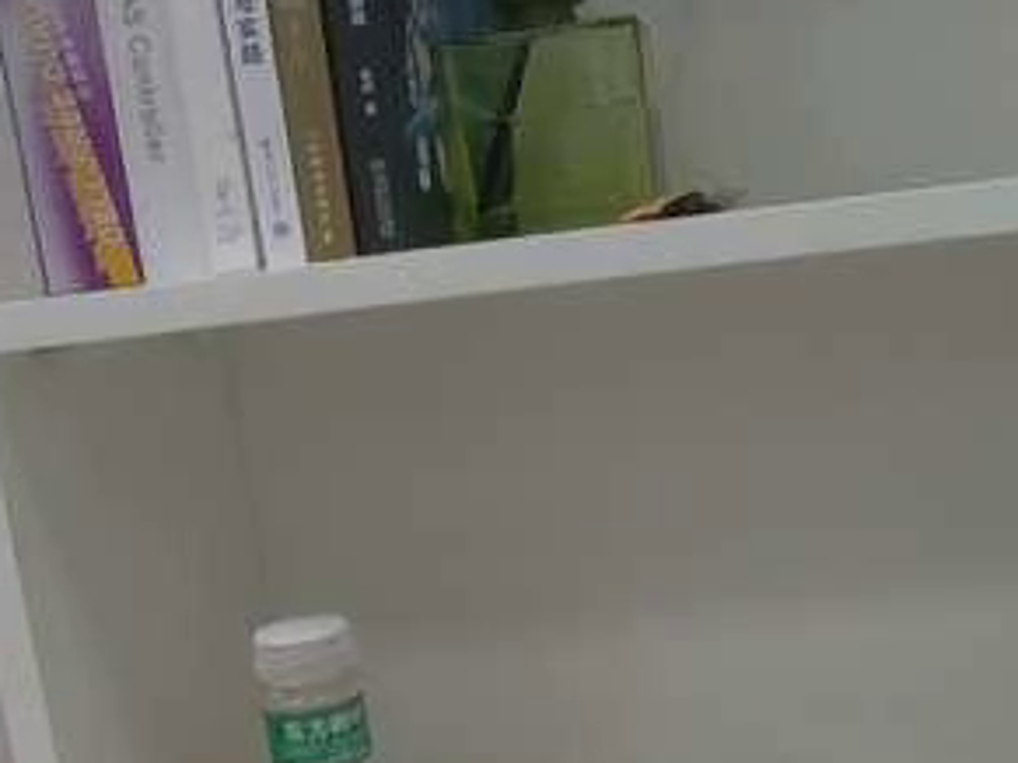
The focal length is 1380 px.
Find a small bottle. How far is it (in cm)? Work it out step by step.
Position in the image: (306, 656)
Endpoints: (264, 713), (364, 700)
Apparent span = sqrt((364 - 264)**2 + (713 - 700)**2) = 101 px
Actual span ~ 4.0 cm
Depth = focal length * actual span / apparent span = 1380 * 4.0 / 101 = 54.7 cm
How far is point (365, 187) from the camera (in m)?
0.540
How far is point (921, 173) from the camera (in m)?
0.700
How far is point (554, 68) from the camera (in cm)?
58.8
